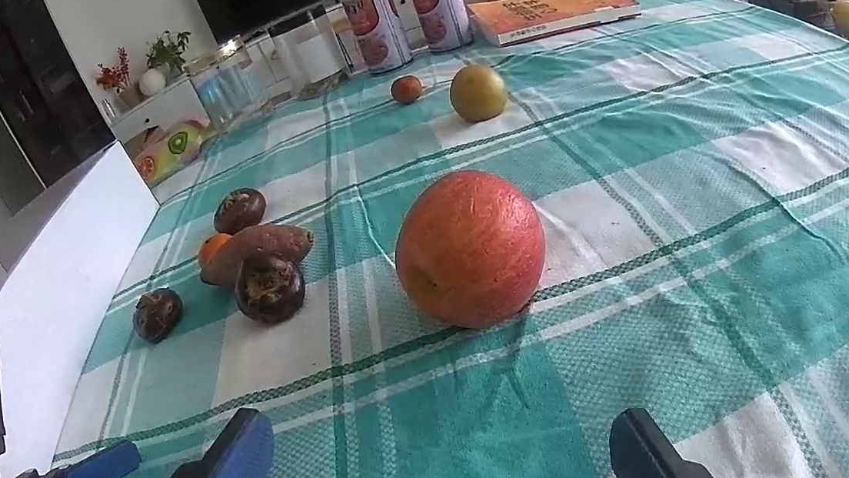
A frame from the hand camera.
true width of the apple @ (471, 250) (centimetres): 6.4
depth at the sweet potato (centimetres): 28.2
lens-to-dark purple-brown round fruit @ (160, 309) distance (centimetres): 29.1
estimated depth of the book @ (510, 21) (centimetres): 53.0
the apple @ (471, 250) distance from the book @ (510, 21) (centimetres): 47.7
